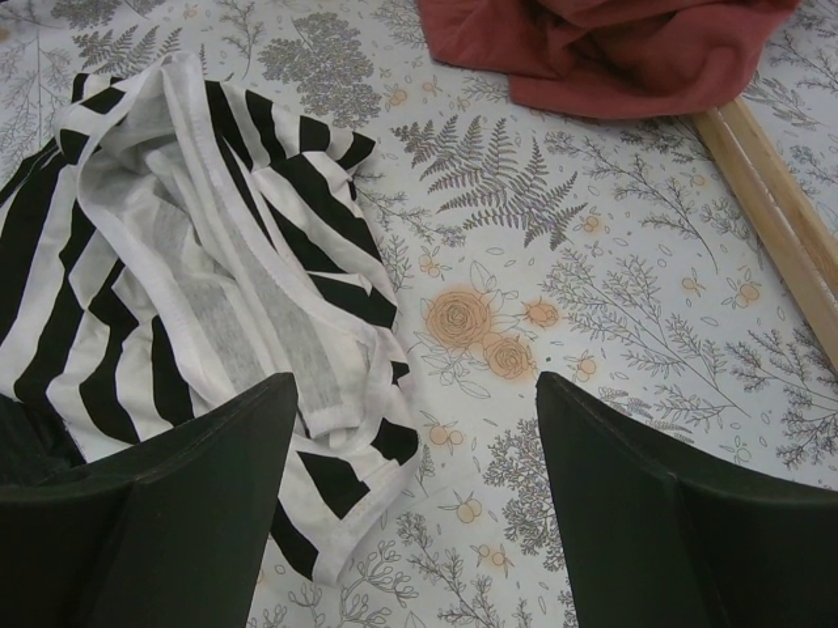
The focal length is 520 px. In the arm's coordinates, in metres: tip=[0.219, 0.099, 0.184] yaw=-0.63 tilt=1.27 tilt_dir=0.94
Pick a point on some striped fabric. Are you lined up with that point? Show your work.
Striped fabric: pixel (190, 258)
Where the gripper would land if lowered straight down: (412, 449)
Error right in the image ~ -0.131 m
Error up in the image ~ 0.109 m
Image right, in the arm's axes = (cos(yaw), sin(yaw)) = (cos(-0.63), sin(-0.63)) = (0.808, -0.589)
Image up, in the arm's axes = (-sin(yaw), cos(yaw)) = (0.589, 0.808)
Move = error right * image right + error up * image up = -0.131 * (0.808, -0.589) + 0.109 * (0.589, 0.808) = (-0.042, 0.165) m
Goal = tip + move = (0.219, 0.099) + (-0.042, 0.165) = (0.177, 0.264) m
Distance to move = sqrt((-0.042)**2 + 0.165**2) = 0.170 m
Lined up (within 0.02 m)? 0.170 >= 0.02, so no
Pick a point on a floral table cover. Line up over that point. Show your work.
Floral table cover: pixel (589, 251)
Where the gripper would land if lowered straight down: (412, 449)
Error right in the image ~ 0.124 m
Error up in the image ~ 0.146 m
Image right, in the arm's axes = (cos(yaw), sin(yaw)) = (cos(-0.63), sin(-0.63)) = (0.808, -0.589)
Image up, in the arm's axes = (-sin(yaw), cos(yaw)) = (0.589, 0.808)
Move = error right * image right + error up * image up = 0.124 * (0.808, -0.589) + 0.146 * (0.589, 0.808) = (0.186, 0.045) m
Goal = tip + move = (0.219, 0.099) + (0.186, 0.045) = (0.405, 0.144) m
Distance to move = sqrt(0.186**2 + 0.045**2) = 0.191 m
Lined up already (within 0.02 m)? 0.191 >= 0.02, so no
